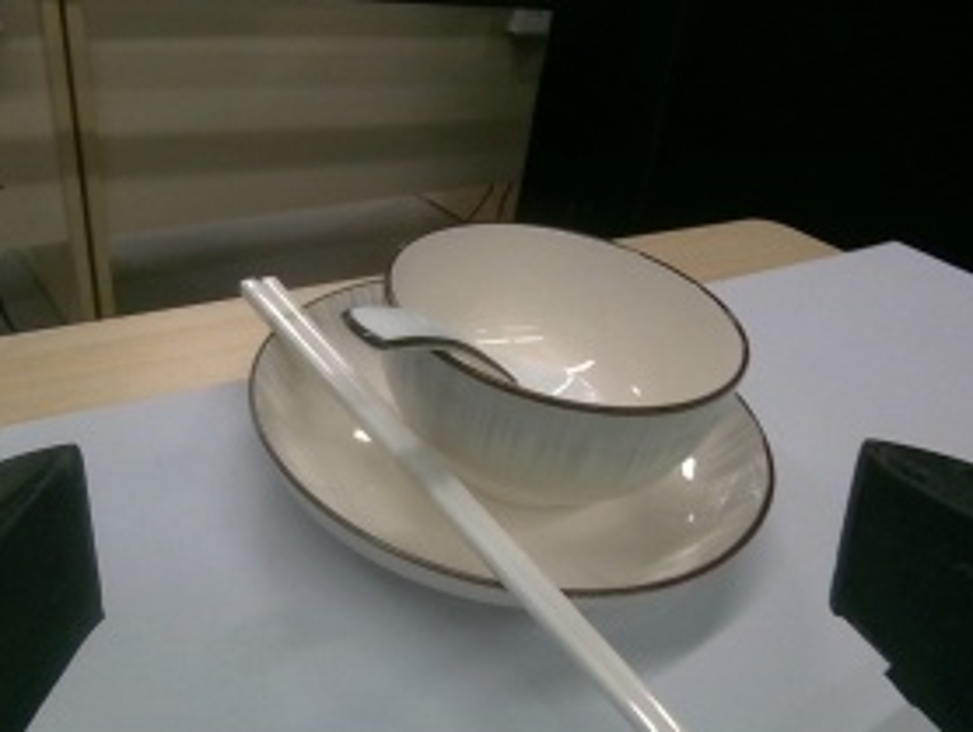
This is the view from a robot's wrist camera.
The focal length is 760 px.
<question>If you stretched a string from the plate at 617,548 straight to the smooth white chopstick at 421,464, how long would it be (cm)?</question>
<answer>7.4</answer>
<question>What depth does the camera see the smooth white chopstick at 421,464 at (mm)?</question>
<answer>224</answer>
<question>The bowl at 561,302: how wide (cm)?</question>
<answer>10.7</answer>
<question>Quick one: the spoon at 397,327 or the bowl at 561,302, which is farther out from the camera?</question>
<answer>bowl</answer>
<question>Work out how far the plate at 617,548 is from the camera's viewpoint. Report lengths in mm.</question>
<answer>246</answer>
